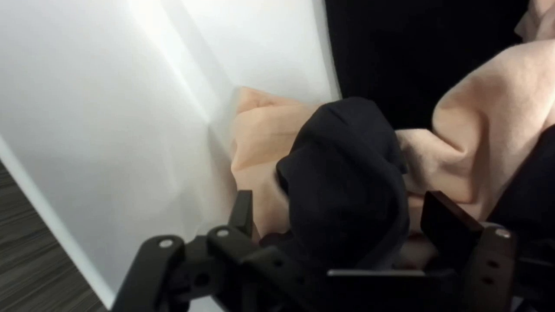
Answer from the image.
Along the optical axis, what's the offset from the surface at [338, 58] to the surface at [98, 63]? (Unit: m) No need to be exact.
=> -0.03 m
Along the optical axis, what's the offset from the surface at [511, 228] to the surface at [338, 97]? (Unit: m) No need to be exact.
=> 0.09 m
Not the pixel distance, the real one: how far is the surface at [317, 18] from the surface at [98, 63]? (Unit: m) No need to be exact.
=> 0.14 m
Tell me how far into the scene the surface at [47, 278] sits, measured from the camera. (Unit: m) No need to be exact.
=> 0.25 m
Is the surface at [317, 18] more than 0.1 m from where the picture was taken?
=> yes
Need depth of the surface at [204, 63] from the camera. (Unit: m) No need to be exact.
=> 0.25 m
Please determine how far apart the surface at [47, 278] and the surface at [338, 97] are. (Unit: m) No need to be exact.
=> 0.27 m
